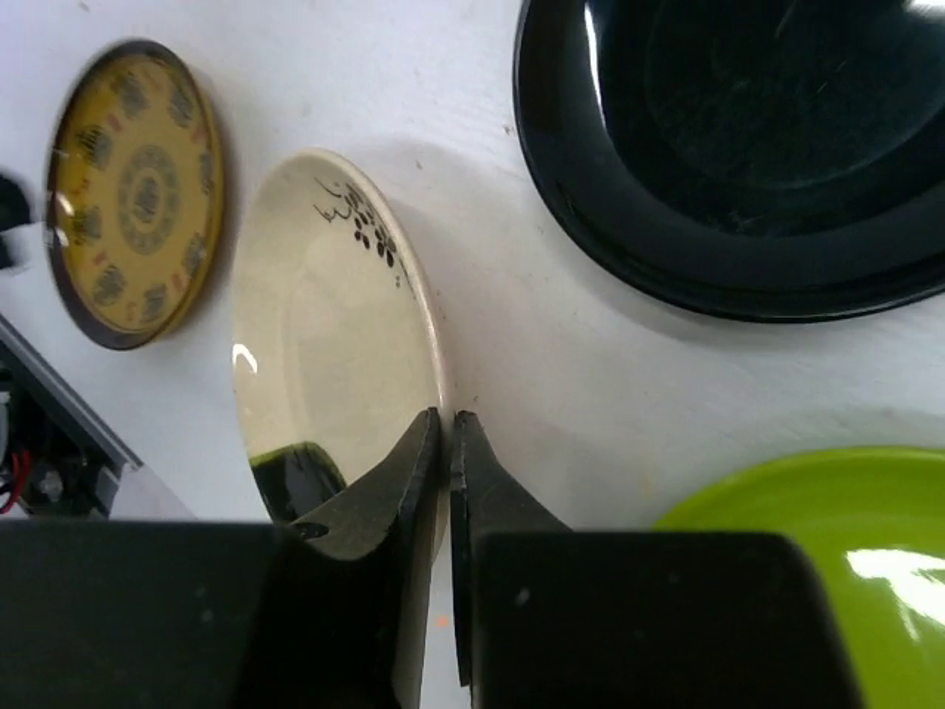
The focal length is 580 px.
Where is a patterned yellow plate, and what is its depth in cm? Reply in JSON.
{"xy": [136, 161], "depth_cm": 30.2}
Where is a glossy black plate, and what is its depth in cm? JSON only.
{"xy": [740, 154], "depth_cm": 15.3}
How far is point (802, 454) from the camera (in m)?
0.144
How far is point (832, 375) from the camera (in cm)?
15.0
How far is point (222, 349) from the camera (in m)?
0.277
